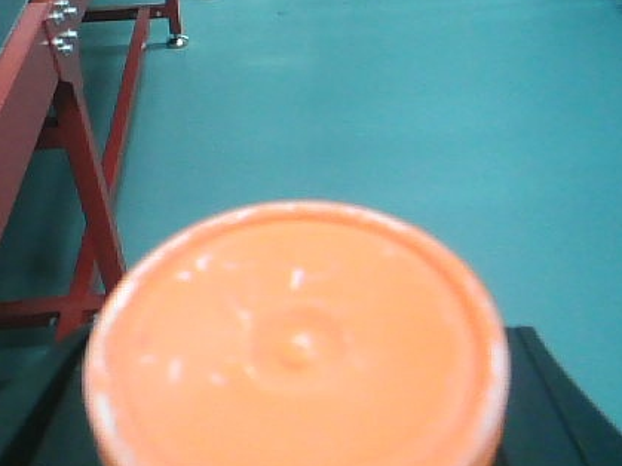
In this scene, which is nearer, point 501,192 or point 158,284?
point 158,284

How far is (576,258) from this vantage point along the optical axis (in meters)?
1.631

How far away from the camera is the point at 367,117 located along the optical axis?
6.567 feet

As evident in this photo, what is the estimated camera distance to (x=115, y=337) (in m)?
0.092

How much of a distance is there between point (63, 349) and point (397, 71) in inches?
84.11

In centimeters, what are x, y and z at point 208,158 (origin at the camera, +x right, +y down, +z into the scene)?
(-26.7, -19.5, 188.2)

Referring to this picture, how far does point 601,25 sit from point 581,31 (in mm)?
82

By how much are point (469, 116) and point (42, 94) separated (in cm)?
140.0

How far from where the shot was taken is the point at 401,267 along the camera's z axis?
0.324ft

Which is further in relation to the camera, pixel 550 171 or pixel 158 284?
pixel 550 171

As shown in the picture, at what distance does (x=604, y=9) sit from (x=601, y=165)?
84.4cm

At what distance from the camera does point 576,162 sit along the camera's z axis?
186.6cm

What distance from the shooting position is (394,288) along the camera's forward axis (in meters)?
0.097

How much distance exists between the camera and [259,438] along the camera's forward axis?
0.273 feet

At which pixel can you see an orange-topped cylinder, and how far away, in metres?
[296, 349], 0.091 metres

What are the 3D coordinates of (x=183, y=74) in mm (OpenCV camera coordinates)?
(-387, -479, 2167)

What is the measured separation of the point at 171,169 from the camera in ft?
6.063

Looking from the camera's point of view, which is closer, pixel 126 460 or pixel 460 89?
pixel 126 460
